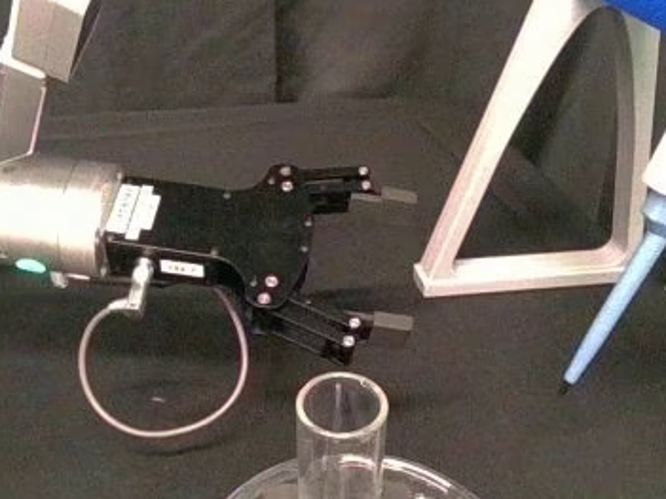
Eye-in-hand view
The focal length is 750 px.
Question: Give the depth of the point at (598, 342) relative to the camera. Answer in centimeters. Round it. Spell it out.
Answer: thirty-four centimetres

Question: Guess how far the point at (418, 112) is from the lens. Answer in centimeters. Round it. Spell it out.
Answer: seventy-nine centimetres

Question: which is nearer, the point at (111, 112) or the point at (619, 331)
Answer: the point at (619, 331)

